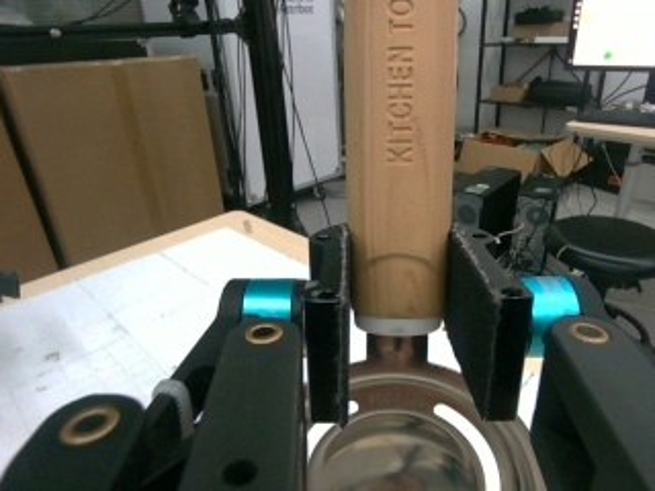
(1) Of the surface at (643, 129) and the surface at (314, 131), which one is farther from the camera?
Solution: surface at (314, 131)
(2) How distant is the surface at (277, 209) from the surface at (183, 215), in metres?
Solution: 0.74
(3) What depth would a depth sensor at the camera report for the surface at (473, 72), in metres?
Solution: 3.28
(4) Find the depth of the surface at (549, 29). Use metres.
Solution: 2.69
(5) Report the depth value at the surface at (183, 215). Use metres.
Solution: 2.19
(6) Is it more than 2 meters from the camera to the surface at (316, 148)?
Solution: Yes.
(7) The surface at (277, 209) — depth, in metres?
Solution: 1.66
(8) I'd like to know the distance between the surface at (643, 129) and the surface at (316, 148). Use metres.
Solution: 1.79
